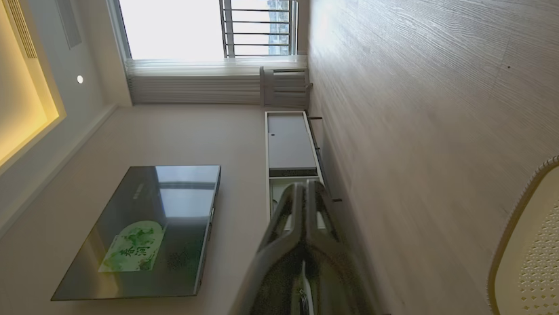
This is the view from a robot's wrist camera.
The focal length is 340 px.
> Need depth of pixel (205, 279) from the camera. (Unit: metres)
2.036 m.
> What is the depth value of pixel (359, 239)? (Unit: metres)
1.891 m.
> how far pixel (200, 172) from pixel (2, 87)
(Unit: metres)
1.739 m.
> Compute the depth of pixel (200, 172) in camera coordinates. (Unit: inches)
109.1 in.
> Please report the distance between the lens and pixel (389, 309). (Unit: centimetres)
145.4 cm.
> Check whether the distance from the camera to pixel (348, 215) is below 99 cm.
No.
